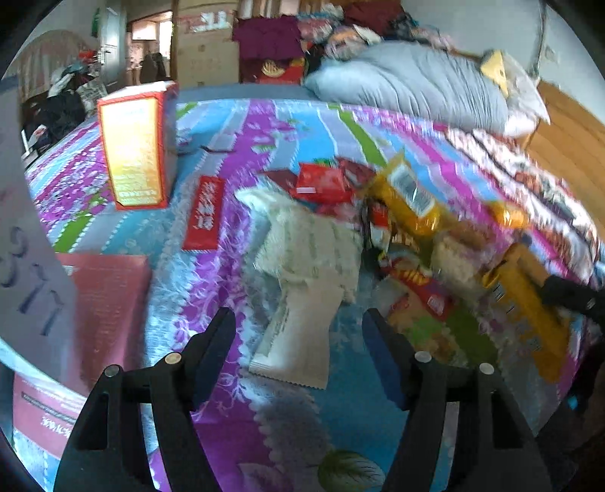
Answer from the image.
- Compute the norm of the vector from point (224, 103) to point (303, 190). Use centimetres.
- In the real scene, point (224, 103) and point (303, 190) are separated by 55.3 centimetres, point to point.
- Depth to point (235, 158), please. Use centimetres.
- Along the camera's viewing axis, point (235, 158) is 32.2 centimetres out.
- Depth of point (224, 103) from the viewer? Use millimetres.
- The range from the camera to point (224, 103) is 569 millimetres.
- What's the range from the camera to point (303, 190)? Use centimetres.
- The range from the camera to point (303, 190) is 24.3 centimetres.
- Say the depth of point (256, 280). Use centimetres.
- The depth of point (256, 280) is 18.2 centimetres.
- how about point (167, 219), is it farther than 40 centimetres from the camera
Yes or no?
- No.
